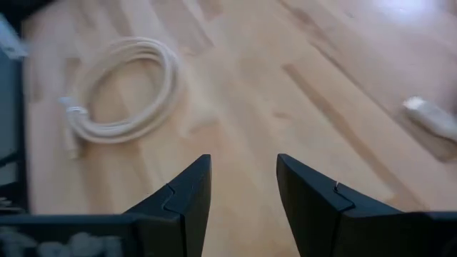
Question: Which horizontal and vertical shift centers the end effector on the coil at (122, 85), in inches?
Answer: left 5.9 and up 0.1

Question: Please report the distance between the lens and the coil at (122, 85). Give it in inches. Leave out the unit.
Answer: 11.9

